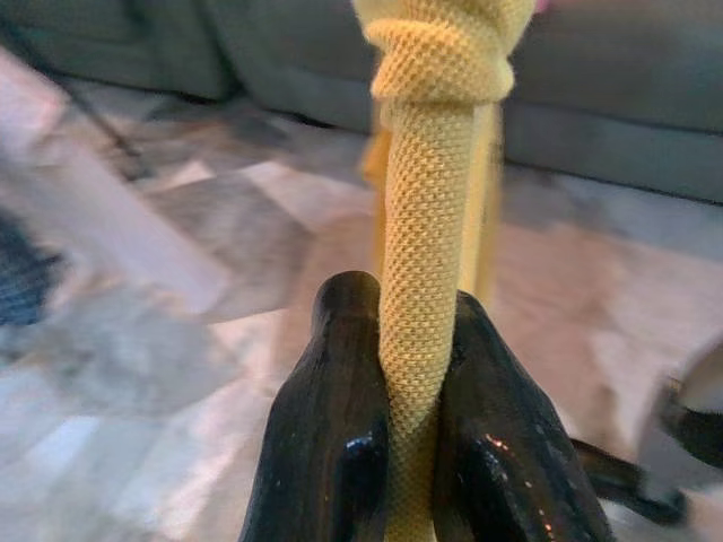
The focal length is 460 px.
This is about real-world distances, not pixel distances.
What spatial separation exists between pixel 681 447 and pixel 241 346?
718 mm

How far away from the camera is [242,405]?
0.84 metres

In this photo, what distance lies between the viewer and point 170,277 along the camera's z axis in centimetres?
76.0

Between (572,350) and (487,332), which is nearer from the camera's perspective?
(487,332)

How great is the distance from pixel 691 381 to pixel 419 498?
17.99 inches

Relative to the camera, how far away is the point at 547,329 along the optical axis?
86.0cm

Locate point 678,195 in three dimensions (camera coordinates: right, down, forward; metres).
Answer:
(0.673, -0.160, 0.968)

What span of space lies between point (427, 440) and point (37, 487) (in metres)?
1.02

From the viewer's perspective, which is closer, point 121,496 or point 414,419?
point 414,419

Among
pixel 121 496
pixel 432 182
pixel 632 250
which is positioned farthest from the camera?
pixel 632 250

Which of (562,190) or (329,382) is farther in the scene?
(562,190)

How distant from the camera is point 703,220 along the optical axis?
0.95 m

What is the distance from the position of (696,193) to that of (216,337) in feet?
3.37

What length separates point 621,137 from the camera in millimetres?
873

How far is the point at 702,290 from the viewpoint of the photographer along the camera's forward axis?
86.7 cm

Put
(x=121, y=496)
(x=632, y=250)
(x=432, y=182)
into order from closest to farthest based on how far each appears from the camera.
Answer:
(x=432, y=182) < (x=121, y=496) < (x=632, y=250)

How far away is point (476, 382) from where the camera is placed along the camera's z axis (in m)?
0.06

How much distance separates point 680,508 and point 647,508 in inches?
1.70

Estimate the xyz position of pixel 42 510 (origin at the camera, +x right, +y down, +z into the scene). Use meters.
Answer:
(-0.565, 0.421, 0.794)

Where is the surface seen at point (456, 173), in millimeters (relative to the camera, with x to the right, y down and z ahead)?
(12, -13, 61)

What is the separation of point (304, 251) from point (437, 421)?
37.51 inches

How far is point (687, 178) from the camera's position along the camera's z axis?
90.5 cm

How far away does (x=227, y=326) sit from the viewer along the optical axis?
0.93 meters
